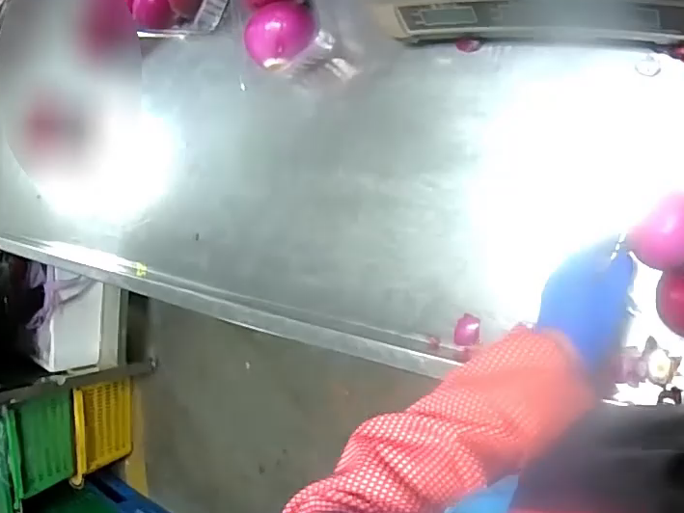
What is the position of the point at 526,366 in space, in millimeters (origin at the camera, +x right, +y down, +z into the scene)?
(130, 77, 397)

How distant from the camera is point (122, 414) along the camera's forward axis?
6.604 ft

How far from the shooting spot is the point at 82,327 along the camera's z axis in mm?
1775

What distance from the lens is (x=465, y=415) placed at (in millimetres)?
383

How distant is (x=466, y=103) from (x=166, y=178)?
450mm

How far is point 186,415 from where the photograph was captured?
1880 mm

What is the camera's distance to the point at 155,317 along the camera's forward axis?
201.0cm

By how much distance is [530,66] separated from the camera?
0.53 meters

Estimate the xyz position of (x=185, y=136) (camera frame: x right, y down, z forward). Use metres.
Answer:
(-0.229, -0.168, 0.805)

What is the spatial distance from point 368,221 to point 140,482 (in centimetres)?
182.0

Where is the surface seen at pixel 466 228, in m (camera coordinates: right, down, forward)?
(0.119, -0.027, 0.566)

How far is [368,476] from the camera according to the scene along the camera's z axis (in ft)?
1.20

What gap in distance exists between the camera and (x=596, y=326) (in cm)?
41.0

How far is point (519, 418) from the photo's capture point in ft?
1.22

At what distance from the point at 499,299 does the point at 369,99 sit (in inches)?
10.33
